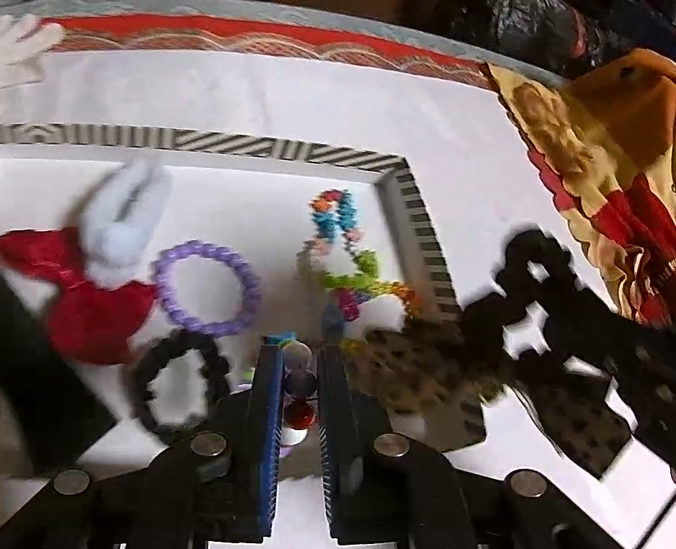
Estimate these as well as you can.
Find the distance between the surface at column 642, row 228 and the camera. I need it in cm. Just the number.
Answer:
46.0
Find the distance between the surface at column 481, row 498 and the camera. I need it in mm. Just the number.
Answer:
68
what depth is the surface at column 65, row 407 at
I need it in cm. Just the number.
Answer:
18.1
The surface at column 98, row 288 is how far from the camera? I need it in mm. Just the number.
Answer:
224
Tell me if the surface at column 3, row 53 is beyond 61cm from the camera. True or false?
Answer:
False
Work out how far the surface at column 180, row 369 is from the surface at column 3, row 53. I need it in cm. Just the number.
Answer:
34.3
